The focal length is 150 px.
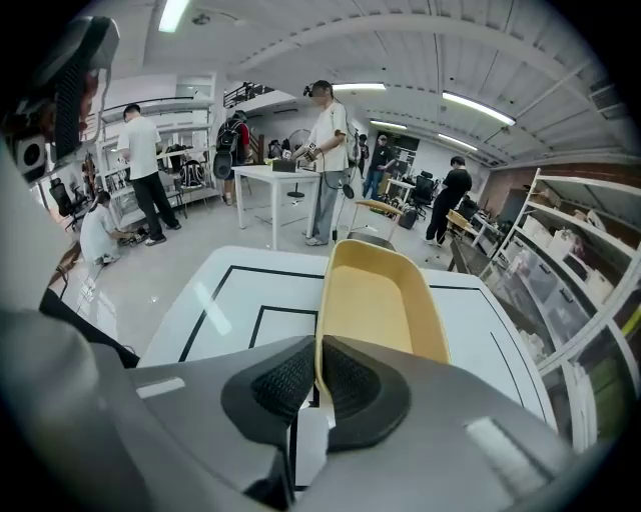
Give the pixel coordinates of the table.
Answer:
[231, 291]

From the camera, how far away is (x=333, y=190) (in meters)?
1.427

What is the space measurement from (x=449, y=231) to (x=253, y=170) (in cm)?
440.0

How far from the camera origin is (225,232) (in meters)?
1.751

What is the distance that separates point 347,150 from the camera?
1.217 meters

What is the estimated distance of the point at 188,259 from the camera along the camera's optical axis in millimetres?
1300

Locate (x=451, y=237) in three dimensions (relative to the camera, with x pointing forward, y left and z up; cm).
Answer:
(306.6, -330.1, 55.6)

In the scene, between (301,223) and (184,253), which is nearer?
(184,253)

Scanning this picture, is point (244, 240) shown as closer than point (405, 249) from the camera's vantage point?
Yes

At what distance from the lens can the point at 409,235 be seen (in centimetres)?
258.0

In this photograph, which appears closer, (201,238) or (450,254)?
(201,238)

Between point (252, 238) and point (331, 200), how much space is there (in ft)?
3.304

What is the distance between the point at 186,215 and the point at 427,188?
556.0cm

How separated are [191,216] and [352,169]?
249.5cm

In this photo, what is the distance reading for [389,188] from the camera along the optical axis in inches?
137.20

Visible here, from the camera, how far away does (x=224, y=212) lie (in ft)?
7.240

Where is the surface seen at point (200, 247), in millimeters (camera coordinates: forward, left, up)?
(1470, 1346, 139)

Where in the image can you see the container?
[376, 301]

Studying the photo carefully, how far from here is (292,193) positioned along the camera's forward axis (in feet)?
10.668
